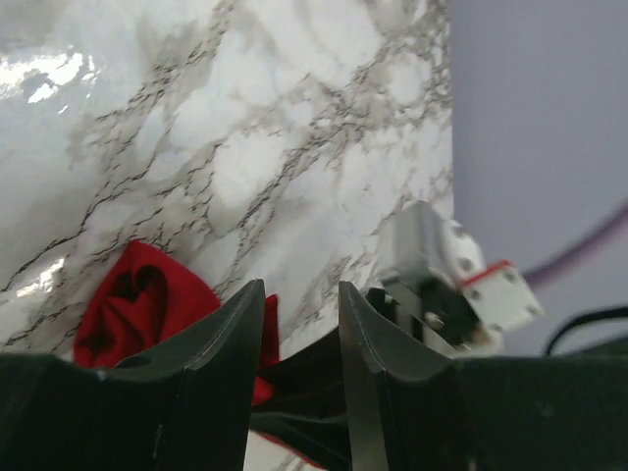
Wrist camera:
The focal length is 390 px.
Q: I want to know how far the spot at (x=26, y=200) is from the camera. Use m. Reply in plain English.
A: Measured from the camera, the spot at (x=26, y=200) is 0.149 metres away.
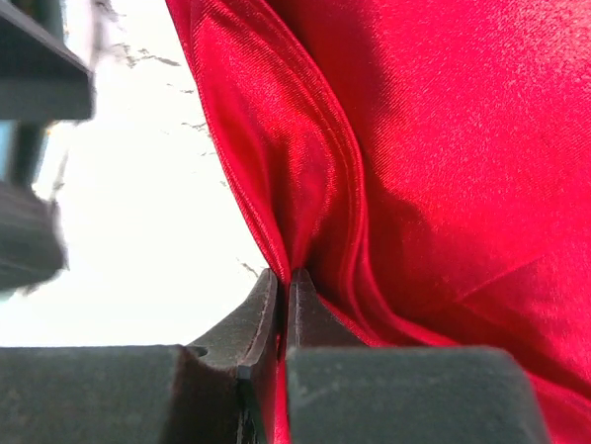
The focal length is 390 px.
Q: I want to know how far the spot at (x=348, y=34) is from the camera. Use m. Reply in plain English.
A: Measured from the camera, the spot at (x=348, y=34) is 0.112 metres away.
